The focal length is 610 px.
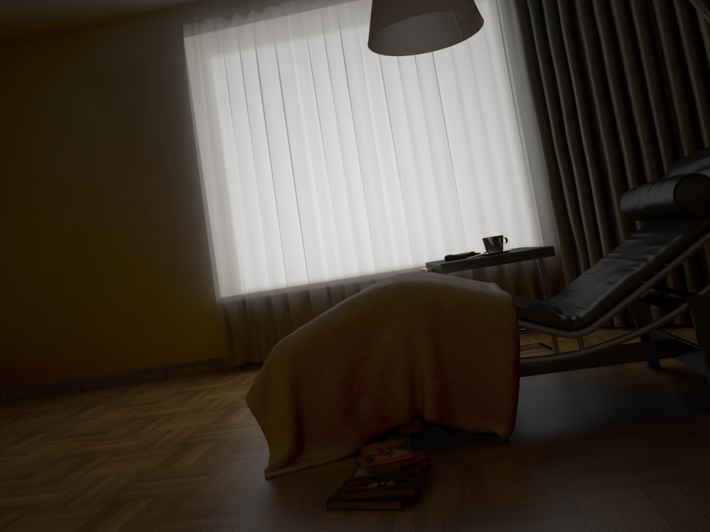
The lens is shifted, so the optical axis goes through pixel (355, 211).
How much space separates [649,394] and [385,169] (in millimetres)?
2117

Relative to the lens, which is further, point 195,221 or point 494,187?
point 195,221

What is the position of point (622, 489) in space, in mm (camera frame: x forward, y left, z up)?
(1382, -605, -629)

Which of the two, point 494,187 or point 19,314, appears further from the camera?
point 19,314

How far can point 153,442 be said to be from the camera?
245cm

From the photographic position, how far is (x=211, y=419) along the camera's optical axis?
8.85ft

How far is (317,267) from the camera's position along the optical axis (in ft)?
12.5

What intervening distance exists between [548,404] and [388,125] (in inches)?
84.8

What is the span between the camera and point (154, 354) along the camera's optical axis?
4.05 meters

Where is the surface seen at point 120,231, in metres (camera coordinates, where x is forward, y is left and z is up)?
(4.13, 1.58, -0.14)

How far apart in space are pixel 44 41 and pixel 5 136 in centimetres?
72

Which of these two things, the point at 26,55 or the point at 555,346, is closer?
the point at 555,346

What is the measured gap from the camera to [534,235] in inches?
145

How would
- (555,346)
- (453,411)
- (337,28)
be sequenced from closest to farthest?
(453,411)
(555,346)
(337,28)

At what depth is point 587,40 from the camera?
3.28m

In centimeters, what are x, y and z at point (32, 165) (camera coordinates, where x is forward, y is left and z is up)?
(424, 223, 31)

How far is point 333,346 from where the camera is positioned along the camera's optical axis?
194 centimetres

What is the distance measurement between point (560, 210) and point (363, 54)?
5.06 feet

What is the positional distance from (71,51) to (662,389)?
4.08 meters

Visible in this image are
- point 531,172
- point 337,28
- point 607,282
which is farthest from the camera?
point 337,28

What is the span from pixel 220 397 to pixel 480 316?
1.78m

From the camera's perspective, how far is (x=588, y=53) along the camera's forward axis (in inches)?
129

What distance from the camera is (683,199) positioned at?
72.5 inches
